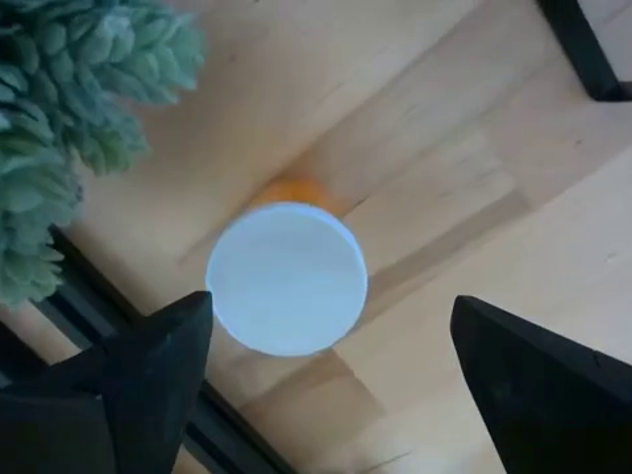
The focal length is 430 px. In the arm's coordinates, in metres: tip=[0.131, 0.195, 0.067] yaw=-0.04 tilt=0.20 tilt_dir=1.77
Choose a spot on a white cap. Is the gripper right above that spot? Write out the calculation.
White cap: at (286, 271)
Spot straight below the gripper: (332, 304)
Offset right in the image ≈ -0.012 m
Offset up in the image ≈ 0.010 m
Image right, in the arm's axes = (cos(yaw), sin(yaw)) = (cos(-0.04), sin(-0.04)) = (0.999, -0.040)
Image up, in the arm's axes = (-sin(yaw), cos(yaw)) = (0.040, 0.999)
Move = offset right × image right + offset up × image up = -0.012 × (0.999, -0.040) + 0.010 × (0.040, 0.999) = (-0.012, 0.010) m
New position = tip + move = (0.131, 0.195) + (-0.012, 0.010) = (0.119, 0.205) m
Length of the move = √((-0.012)² + 0.010²) = 0.016 m
Lined up (within 0.02 m)? 0.016 < 0.02, so yes
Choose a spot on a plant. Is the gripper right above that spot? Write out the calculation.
Plant: at (3, 73)
Spot straight below the gripper: (332, 304)
Offset right in the image ≈ -0.054 m
Offset up in the image ≈ 0.052 m
Image right, in the arm's axes = (cos(yaw), sin(yaw)) = (cos(-0.04), sin(-0.04)) = (0.999, -0.040)
Image up, in the arm's axes = (-sin(yaw), cos(yaw)) = (0.040, 0.999)
Move = offset right × image right + offset up × image up = -0.054 × (0.999, -0.040) + 0.052 × (0.040, 0.999) = (-0.052, 0.054) m
New position = tip + move = (0.131, 0.195) + (-0.052, 0.054) = (0.079, 0.249) m
Length of the move = √((-0.052)² + 0.054²) = 0.075 m
Lined up (within 0.02 m)? 0.075 ≥ 0.02, so no
